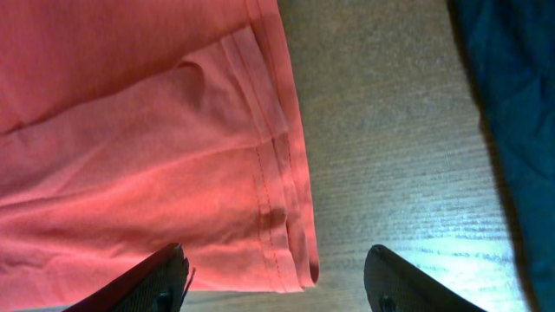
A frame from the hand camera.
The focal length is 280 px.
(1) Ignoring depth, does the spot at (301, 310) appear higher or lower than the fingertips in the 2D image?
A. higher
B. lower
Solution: B
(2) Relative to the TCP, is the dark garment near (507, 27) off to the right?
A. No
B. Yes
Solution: B
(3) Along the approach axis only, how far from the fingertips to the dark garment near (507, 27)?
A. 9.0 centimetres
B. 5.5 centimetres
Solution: B
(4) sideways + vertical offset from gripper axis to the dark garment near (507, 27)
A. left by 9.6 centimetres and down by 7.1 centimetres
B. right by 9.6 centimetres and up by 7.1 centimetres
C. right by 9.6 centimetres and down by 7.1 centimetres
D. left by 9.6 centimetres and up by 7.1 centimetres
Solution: B
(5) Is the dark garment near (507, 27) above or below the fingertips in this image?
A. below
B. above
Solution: B
